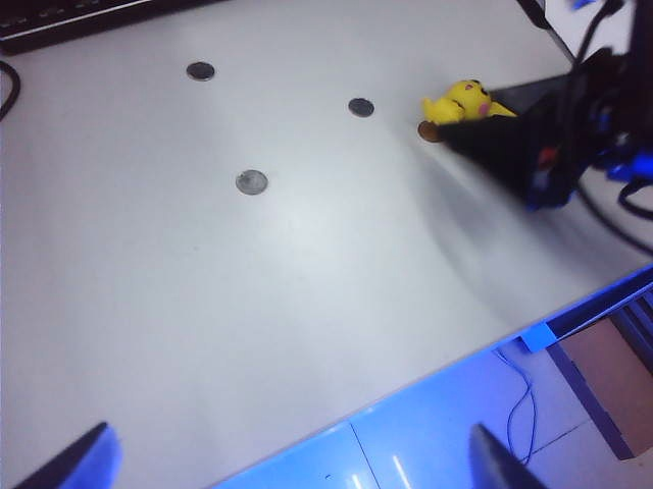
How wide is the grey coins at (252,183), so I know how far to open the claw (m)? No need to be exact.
I'd put it at 0.02m.

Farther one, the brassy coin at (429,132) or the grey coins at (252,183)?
The farther one is the brassy coin.

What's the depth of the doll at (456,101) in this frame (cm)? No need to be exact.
Close to 32cm.

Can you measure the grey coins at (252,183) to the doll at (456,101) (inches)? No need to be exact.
roughly 6in

